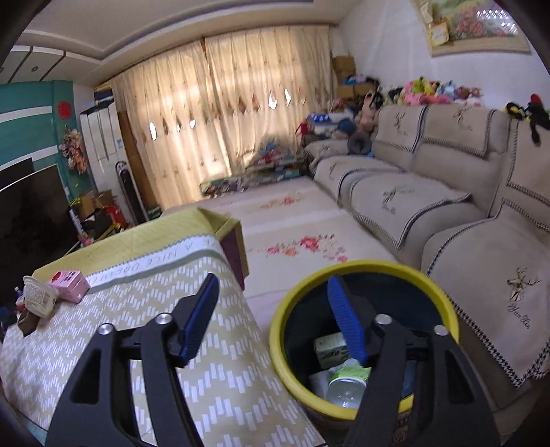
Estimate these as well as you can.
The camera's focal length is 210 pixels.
<question>From where this photo was taken, how far away is the surface at (165, 144)? (Unit: feet)</question>
<answer>7.9</answer>
<question>From where this photo was taken, how far away is the surface at (151, 206)? (Unit: feet)</question>
<answer>8.2</answer>
<question>From where this photo was taken, how far away is the surface at (331, 361)? (Unit: feet)</question>
<answer>1.0</answer>
<question>From where this photo was taken, how far away is the surface at (266, 44)? (Unit: feet)</question>
<answer>6.5</answer>
